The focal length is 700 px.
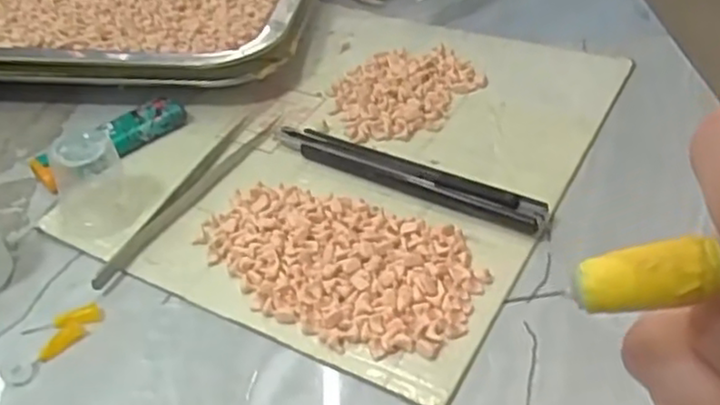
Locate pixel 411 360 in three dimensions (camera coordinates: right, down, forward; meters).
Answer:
(0.018, 0.056, 0.247)

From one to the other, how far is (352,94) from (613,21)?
0.567 ft

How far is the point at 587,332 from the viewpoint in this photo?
0.261m

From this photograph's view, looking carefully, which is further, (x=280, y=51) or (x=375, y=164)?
(x=280, y=51)

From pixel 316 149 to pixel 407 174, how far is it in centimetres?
4.9

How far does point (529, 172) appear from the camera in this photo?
1.068 feet

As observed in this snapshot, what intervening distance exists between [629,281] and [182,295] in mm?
192

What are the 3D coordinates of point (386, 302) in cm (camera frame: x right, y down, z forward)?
(1.0, 3.8, 26.2)

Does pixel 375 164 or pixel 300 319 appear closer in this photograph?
pixel 300 319

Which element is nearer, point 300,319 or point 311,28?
point 300,319

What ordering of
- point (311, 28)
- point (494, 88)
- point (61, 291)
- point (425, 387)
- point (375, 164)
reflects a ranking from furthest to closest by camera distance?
point (311, 28), point (494, 88), point (375, 164), point (61, 291), point (425, 387)

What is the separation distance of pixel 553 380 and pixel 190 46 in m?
0.267

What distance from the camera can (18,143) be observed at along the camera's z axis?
36.2 cm

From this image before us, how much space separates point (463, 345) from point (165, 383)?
0.108 metres

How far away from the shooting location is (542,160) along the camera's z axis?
1.090 ft

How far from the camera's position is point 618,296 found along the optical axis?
13.0 centimetres

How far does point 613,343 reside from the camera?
25.6 centimetres

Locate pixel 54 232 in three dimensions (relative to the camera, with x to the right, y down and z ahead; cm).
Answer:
(-13.8, 1.3, 30.7)

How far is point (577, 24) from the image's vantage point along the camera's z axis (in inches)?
16.93

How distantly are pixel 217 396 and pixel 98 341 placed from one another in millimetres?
57

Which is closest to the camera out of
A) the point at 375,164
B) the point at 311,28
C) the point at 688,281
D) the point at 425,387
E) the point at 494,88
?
the point at 688,281

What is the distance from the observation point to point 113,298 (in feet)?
0.913

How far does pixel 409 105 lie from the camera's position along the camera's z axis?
0.358m
